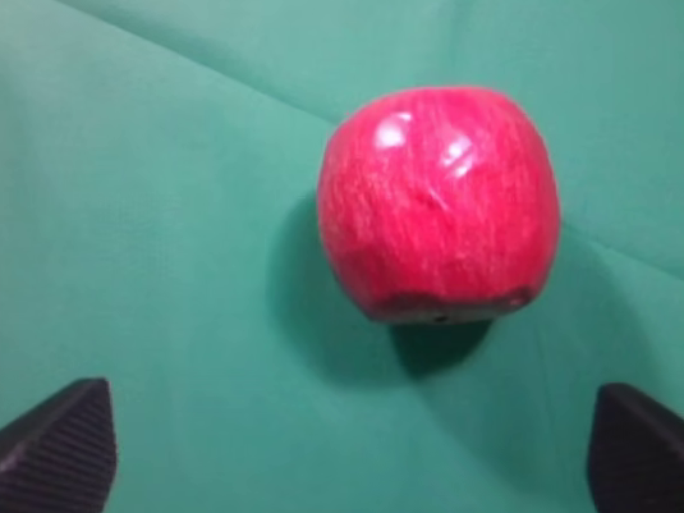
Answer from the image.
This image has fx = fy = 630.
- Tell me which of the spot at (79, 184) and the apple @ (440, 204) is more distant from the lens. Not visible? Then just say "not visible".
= spot at (79, 184)
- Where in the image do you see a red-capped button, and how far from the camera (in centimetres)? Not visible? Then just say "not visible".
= not visible
